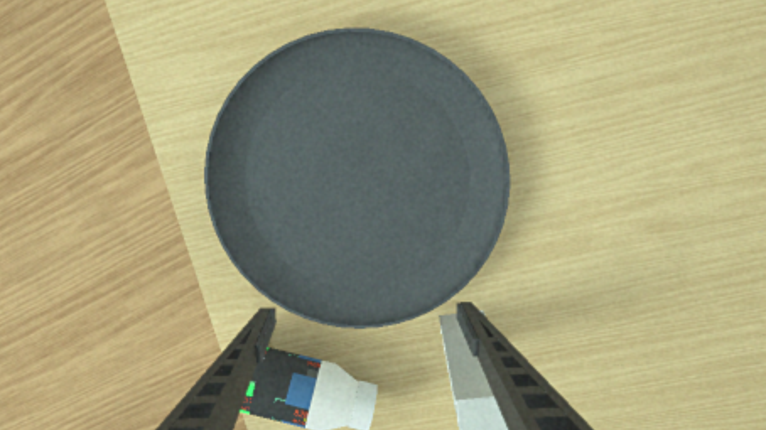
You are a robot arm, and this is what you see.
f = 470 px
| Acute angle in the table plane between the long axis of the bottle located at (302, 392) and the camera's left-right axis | 14 degrees |
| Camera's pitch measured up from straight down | 15 degrees |
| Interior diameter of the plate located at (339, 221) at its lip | 18.7 centimeters |
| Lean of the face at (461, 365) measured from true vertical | 0 degrees |
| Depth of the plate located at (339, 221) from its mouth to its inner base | 1.4 centimeters |
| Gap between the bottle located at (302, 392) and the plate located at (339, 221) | 2.8 centimeters |
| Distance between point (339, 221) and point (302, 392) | 11.2 centimeters |
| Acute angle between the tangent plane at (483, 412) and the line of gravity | 90 degrees |
